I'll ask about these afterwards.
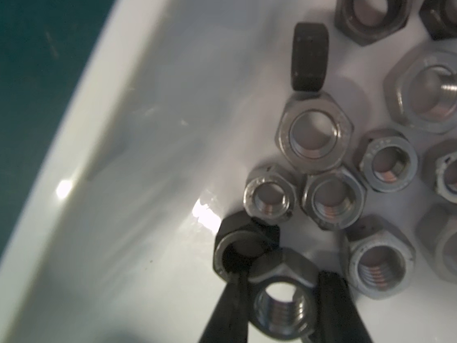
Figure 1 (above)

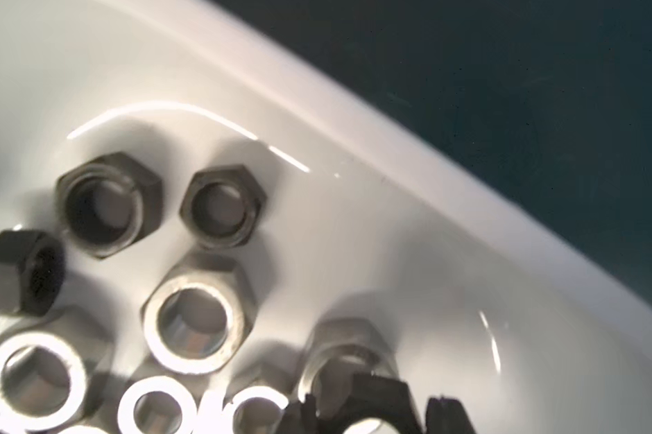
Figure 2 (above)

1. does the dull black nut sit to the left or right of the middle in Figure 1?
Right
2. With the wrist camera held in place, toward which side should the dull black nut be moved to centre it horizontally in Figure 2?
Right
